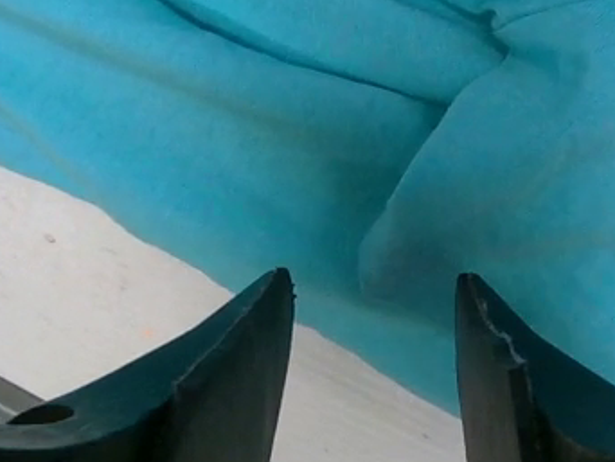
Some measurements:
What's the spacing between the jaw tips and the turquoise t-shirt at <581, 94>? 58 mm.
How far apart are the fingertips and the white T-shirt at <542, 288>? White T-shirt not found.
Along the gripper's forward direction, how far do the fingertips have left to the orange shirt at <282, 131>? Not found.
